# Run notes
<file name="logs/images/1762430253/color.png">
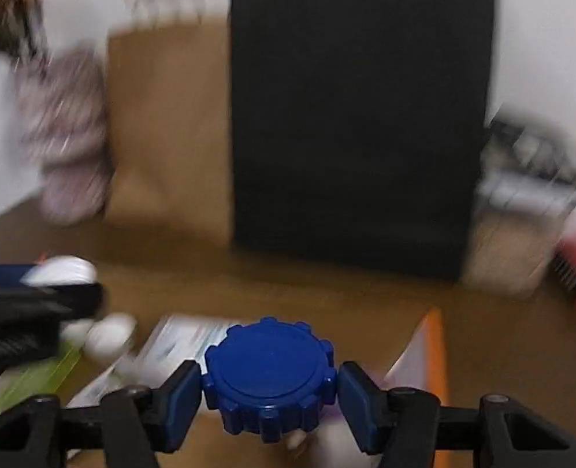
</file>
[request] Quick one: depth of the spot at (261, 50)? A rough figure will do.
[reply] 39 centimetres
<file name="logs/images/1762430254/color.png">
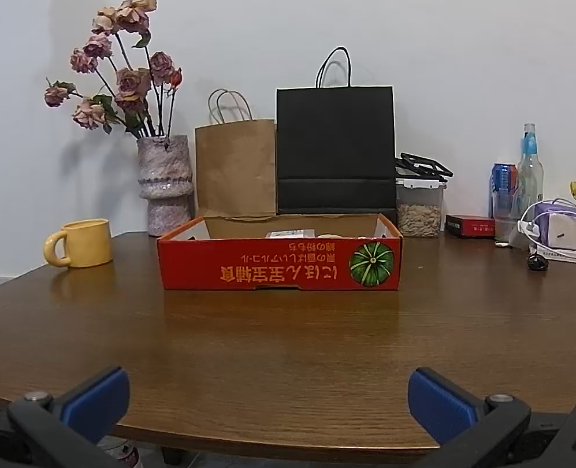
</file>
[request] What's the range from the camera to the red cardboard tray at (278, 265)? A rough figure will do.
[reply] 56 centimetres
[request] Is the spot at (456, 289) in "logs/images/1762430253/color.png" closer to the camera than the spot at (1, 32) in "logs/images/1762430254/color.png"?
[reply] Yep
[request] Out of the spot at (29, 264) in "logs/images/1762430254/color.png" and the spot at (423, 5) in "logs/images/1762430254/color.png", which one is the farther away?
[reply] The spot at (29, 264) in "logs/images/1762430254/color.png"
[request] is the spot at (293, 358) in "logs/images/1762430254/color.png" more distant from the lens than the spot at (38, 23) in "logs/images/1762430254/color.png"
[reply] Nope
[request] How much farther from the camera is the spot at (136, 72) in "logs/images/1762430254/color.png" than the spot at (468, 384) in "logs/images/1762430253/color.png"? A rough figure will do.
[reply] 52 centimetres
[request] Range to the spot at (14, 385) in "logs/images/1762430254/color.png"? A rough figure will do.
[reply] 32 centimetres
